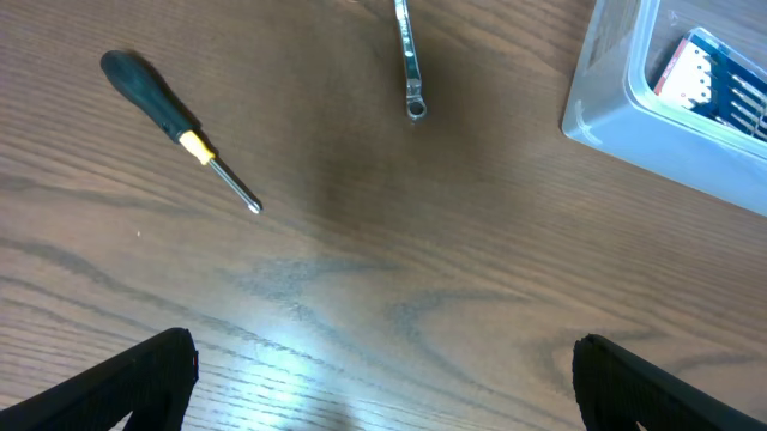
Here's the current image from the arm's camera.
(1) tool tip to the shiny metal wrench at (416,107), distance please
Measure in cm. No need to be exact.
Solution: 23 centimetres
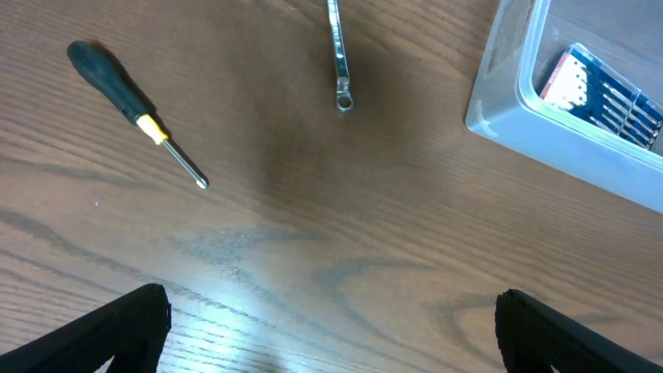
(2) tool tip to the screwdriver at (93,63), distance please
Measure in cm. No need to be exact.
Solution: 28 centimetres
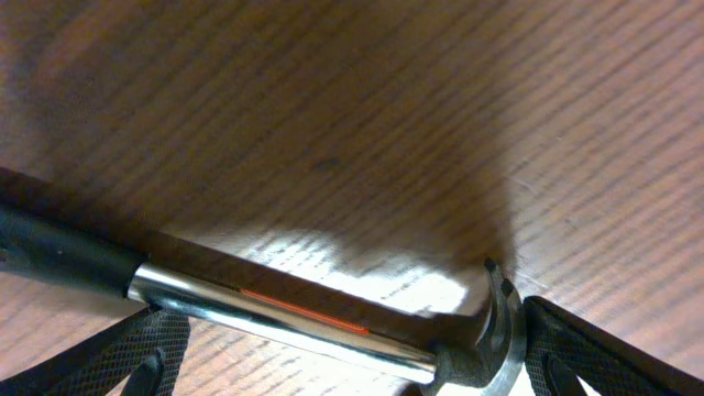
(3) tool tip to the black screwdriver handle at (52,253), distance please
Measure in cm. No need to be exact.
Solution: 7 centimetres
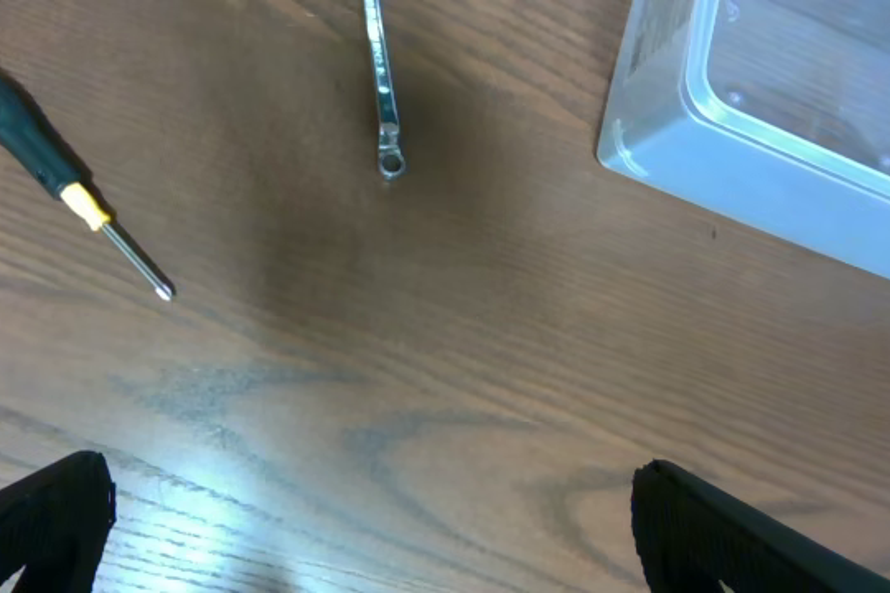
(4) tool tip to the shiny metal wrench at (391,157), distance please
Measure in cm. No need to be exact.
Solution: 23 centimetres
